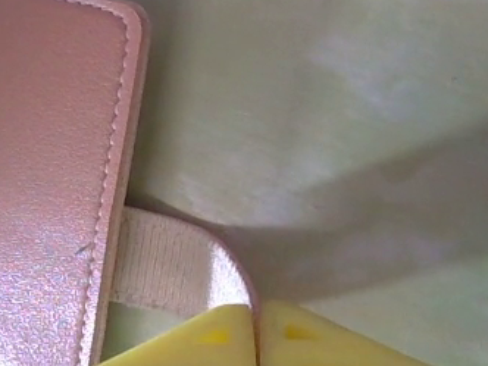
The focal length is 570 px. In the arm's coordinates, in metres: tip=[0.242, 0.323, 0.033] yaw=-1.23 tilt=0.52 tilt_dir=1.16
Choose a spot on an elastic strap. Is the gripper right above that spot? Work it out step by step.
Elastic strap: at (163, 262)
Where the gripper would land: (294, 287)
Offset right in the image ≈ -0.027 m
Offset up in the image ≈ 0.003 m
Image right, in the arm's axes = (cos(yaw), sin(yaw)) = (cos(-1.23), sin(-1.23)) = (0.334, -0.942)
Image up, in the arm's axes = (-sin(yaw), cos(yaw)) = (0.942, 0.334)
Move = offset right × image right + offset up × image up = -0.027 × (0.334, -0.942) + 0.003 × (0.942, 0.334) = (-0.006, 0.026) m
Target = tip + move = (0.242, 0.323) + (-0.006, 0.026) = (0.236, 0.349) m
Length of the move = √((-0.006)² + 0.026²) = 0.027 m
Lined up (within 0.02 m)? 0.027 ≥ 0.02, so no
